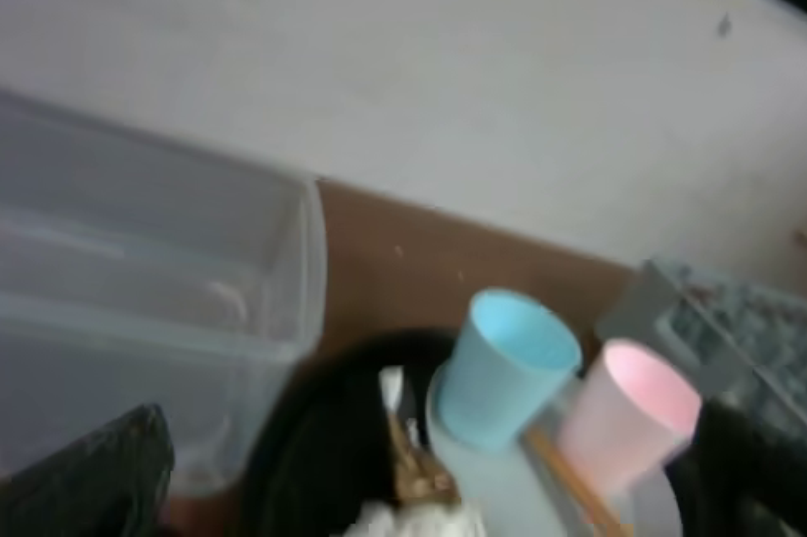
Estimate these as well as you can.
How far does the wooden chopstick sit to either side of the jaws?
a) right: 94 mm
b) left: 94 mm
Answer: a)
What's the tool-frame vertical offset between the gripper's line and the wooden chopstick?
a) up: 226 mm
b) down: 226 mm
Answer: b)
